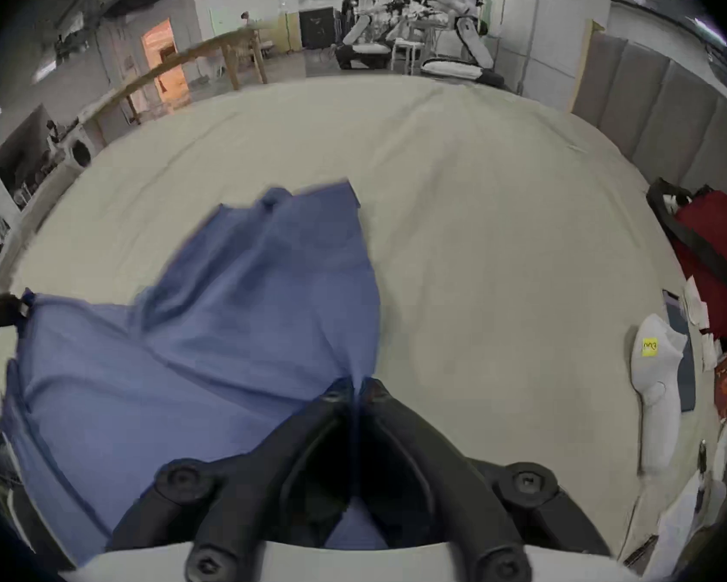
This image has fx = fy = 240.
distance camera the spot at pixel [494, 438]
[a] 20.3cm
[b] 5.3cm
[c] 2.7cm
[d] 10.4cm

d

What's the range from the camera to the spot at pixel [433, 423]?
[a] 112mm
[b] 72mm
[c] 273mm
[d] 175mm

a

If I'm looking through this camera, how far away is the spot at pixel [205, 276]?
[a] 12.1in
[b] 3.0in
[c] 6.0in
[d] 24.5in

c

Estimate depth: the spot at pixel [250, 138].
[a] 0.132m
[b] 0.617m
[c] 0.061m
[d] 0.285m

d

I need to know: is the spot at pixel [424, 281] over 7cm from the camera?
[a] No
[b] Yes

b

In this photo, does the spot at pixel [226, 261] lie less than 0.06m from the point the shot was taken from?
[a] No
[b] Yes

a

